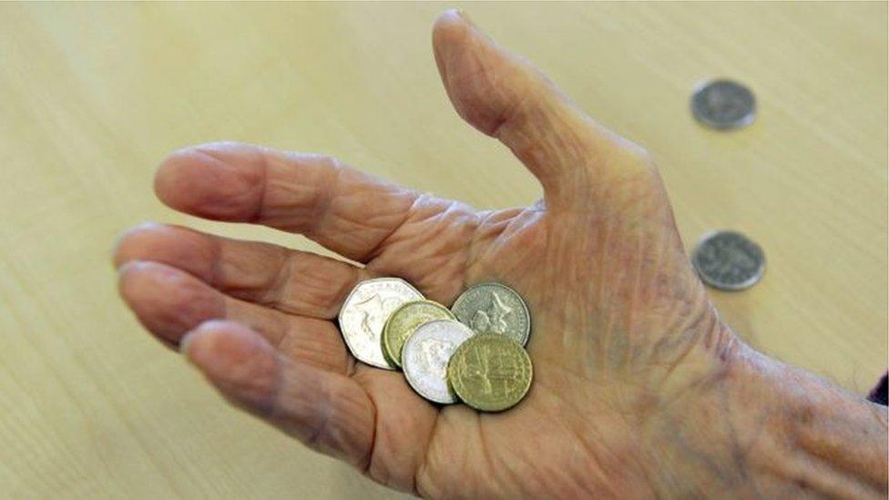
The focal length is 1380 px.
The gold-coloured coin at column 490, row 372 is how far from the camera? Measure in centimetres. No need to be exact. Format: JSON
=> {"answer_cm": 35}
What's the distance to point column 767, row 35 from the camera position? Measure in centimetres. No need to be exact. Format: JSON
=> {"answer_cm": 46}
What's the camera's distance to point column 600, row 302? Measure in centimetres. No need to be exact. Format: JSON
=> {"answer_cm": 36}
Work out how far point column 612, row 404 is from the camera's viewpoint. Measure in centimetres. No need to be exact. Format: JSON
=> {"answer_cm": 36}
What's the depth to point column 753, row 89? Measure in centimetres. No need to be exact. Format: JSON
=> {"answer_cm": 45}
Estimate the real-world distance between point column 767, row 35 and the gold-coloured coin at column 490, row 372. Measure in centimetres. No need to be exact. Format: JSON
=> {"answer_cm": 18}
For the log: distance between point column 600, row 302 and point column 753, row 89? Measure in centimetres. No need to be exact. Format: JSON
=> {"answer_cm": 13}
